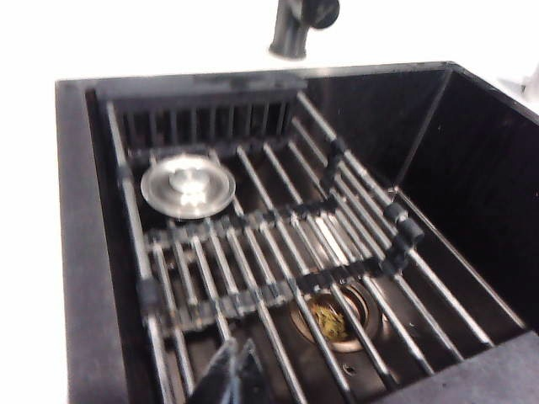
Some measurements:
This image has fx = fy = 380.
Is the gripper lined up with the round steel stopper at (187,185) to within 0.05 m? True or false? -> false
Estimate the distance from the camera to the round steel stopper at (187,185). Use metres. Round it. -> 0.35 m
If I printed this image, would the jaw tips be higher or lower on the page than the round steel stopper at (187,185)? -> lower
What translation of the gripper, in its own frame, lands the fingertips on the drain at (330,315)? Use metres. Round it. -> right 0.07 m / down 0.27 m / forward 0.28 m
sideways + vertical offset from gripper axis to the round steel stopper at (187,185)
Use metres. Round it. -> left 0.08 m / down 0.08 m
